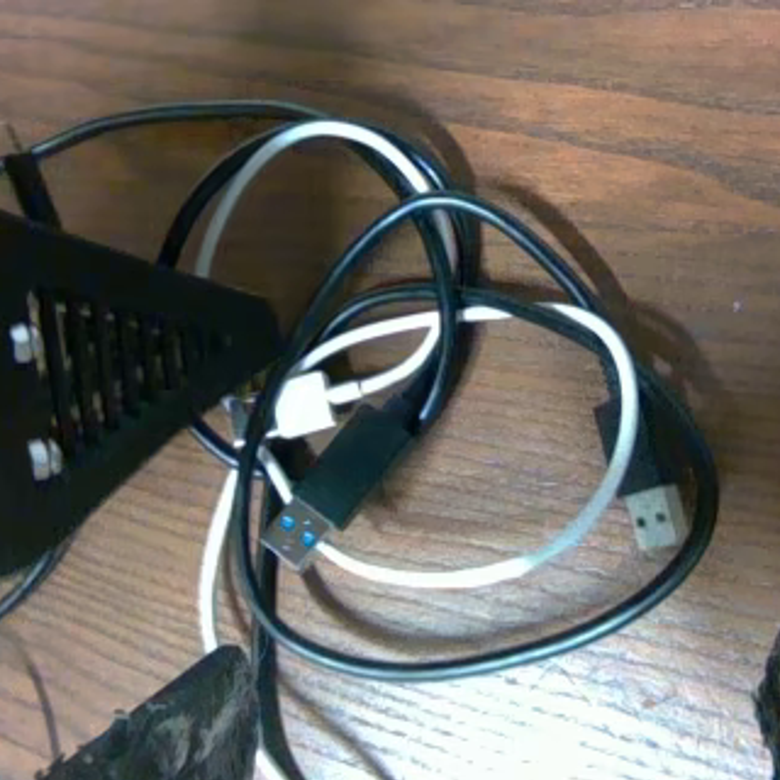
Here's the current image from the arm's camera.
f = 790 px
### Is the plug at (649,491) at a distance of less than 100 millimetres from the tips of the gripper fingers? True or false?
true

